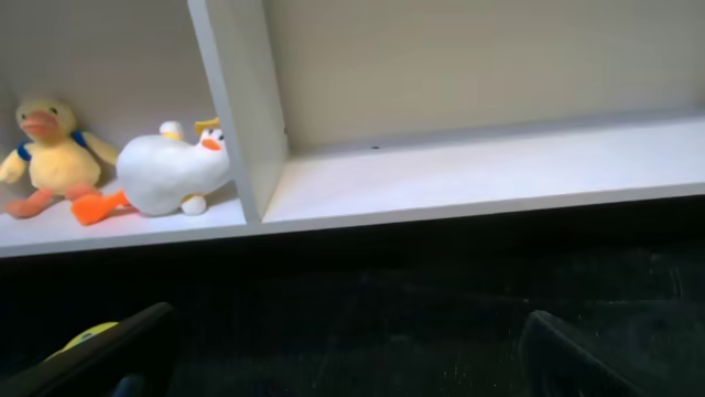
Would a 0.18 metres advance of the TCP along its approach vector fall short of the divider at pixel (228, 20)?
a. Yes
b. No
a
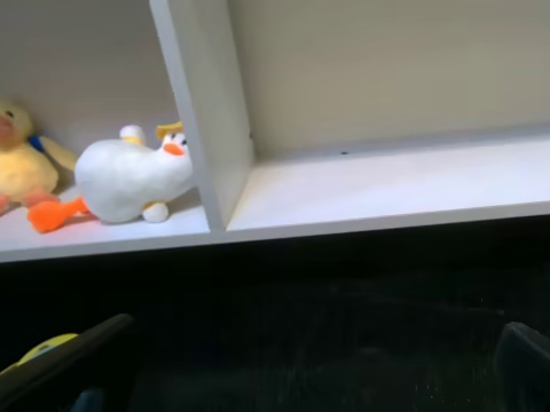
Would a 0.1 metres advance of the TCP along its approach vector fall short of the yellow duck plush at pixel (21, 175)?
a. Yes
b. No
a
